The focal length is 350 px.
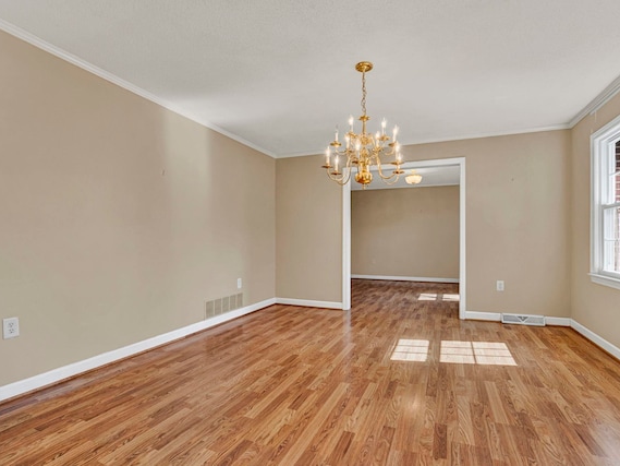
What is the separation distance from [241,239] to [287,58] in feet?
9.14

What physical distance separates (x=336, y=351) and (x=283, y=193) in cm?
310

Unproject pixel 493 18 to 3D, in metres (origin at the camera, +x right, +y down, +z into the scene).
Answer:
(1.15, -1.35, 2.20)

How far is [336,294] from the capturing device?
549 cm

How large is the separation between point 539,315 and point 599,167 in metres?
1.94

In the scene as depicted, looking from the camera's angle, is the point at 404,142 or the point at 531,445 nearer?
the point at 531,445

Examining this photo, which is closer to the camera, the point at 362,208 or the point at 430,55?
the point at 430,55

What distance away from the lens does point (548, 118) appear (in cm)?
414

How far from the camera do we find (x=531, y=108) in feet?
12.5

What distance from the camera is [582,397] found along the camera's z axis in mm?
2420

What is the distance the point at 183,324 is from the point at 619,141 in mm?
4876

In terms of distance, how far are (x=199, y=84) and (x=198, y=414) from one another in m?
2.73

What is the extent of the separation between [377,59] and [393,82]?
0.47 metres

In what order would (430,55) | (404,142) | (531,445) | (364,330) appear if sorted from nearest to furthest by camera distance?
(531,445) → (430,55) → (364,330) → (404,142)

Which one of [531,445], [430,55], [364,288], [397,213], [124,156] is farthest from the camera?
[397,213]

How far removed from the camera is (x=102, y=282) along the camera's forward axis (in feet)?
9.74

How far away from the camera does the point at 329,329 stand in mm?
4272

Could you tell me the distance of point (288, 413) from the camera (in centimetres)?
221

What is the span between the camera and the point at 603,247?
145 inches

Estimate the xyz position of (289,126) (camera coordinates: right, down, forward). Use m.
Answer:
(-0.26, -1.34, 4.38)

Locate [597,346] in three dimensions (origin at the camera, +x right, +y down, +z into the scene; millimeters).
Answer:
(2903, 1143, 3540)

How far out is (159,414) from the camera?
2.18 meters

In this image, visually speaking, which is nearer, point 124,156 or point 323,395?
point 323,395
